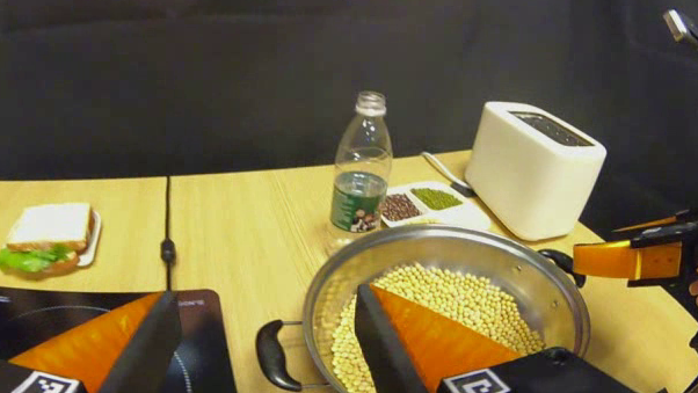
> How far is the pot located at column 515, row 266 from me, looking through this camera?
0.384m.
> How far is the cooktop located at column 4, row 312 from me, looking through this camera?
0.227m.
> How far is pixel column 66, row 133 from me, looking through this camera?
0.543m.
